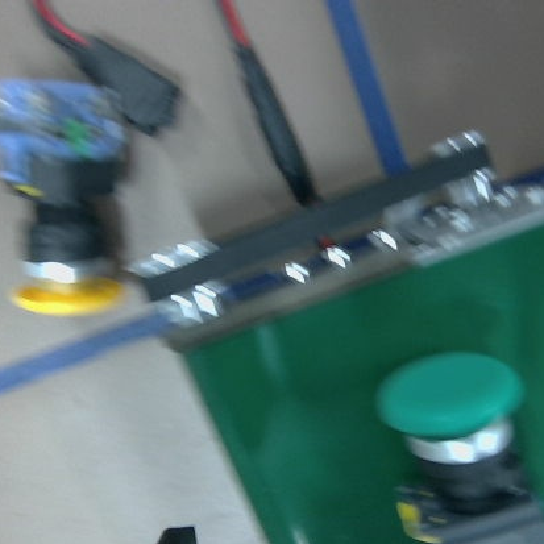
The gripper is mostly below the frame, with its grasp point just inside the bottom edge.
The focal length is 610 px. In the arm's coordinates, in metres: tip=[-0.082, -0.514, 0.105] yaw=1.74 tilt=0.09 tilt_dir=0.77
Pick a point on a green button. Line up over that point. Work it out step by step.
Green button: pixel (443, 395)
Where the gripper would land: (364, 474)
Gap right in the image ≈ 0.023 m
Gap up in the image ≈ 0.029 m
Image right, in the arm's axes = (cos(yaw), sin(yaw)) = (cos(1.74), sin(1.74)) = (-0.168, 0.986)
Image up, in the arm's axes = (-sin(yaw), cos(yaw)) = (-0.986, -0.168)
Move = gap right × image right + gap up × image up = 0.023 × (-0.168, 0.986) + 0.029 × (-0.986, -0.168) = (-0.032, 0.018) m
Goal = tip + move = (-0.082, -0.514) + (-0.032, 0.018) = (-0.114, -0.496) m
Distance to move = √((-0.032)² + 0.018²) = 0.037 m
Lined up already (within 0.02 m)? 0.037 ≥ 0.02, so no
